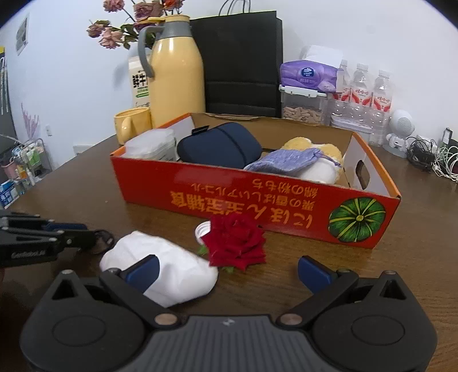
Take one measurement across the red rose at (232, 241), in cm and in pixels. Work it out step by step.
Real size ≈ 5.2 cm
Edges: (204, 242), (264, 241)
Apparent size = √((264 - 204)² + (242 - 241)²) = 60 px
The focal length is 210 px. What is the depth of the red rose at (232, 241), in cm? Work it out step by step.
Depth = focal length × real size / apparent size = 210 × 5.2 / 60 = 18.2 cm
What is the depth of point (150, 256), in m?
0.123
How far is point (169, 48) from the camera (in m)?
0.359
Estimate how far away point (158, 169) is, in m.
0.216
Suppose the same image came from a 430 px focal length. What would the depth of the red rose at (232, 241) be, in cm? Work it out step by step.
Depth = focal length × real size / apparent size = 430 × 5.2 / 60 = 37.3 cm
